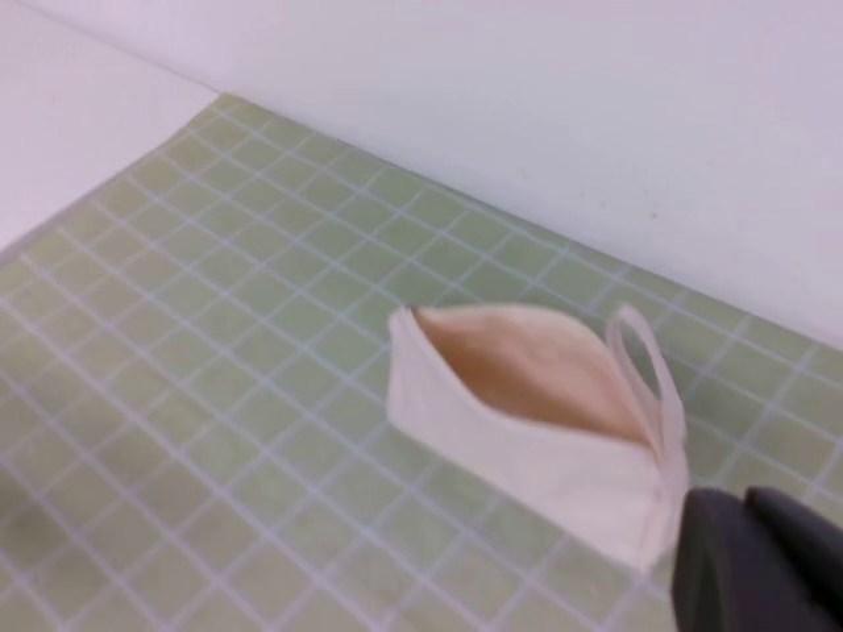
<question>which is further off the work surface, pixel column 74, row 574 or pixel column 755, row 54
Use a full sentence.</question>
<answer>Of pixel column 74, row 574 and pixel column 755, row 54, pixel column 755, row 54 is higher.</answer>
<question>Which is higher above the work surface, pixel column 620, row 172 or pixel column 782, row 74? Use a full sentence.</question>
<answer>The one that's higher is pixel column 782, row 74.</answer>
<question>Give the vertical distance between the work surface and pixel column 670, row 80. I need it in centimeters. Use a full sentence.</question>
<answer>Measured up from the work surface, pixel column 670, row 80 is at 16 centimetres.</answer>
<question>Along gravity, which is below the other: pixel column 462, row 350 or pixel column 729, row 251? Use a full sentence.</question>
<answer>The one that's lower is pixel column 729, row 251.</answer>
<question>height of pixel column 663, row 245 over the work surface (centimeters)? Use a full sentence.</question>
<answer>Pixel column 663, row 245 is 2 centimetres above the work surface.</answer>
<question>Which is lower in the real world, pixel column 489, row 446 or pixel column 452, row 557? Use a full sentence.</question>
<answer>The one that's lower is pixel column 452, row 557.</answer>
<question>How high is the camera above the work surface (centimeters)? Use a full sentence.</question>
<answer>The lens's height over the work surface is 46 centimetres.</answer>
